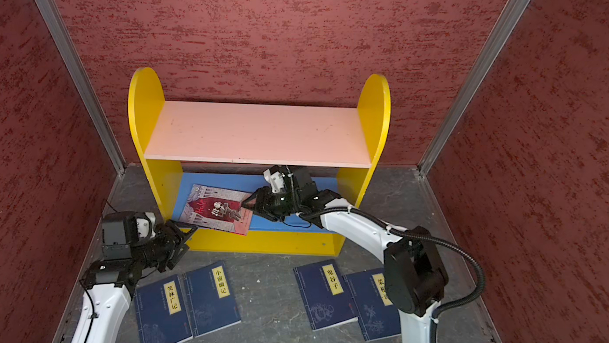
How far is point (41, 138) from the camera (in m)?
0.823
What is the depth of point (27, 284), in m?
0.774
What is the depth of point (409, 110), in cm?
107.6
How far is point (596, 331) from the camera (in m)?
0.636
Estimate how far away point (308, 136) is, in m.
0.729
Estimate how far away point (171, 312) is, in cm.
86.6
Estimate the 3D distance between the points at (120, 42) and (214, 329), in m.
0.835
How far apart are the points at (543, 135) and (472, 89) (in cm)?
30.5
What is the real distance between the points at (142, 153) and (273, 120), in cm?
31.0
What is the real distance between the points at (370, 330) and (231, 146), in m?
0.600
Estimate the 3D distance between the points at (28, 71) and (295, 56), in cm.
69.1
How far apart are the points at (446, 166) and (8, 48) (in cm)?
133.4
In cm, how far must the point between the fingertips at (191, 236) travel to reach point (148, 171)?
19.1
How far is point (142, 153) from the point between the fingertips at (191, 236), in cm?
23.6
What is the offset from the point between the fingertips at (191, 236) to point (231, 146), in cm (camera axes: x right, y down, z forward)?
10.7, -21.1, -8.3
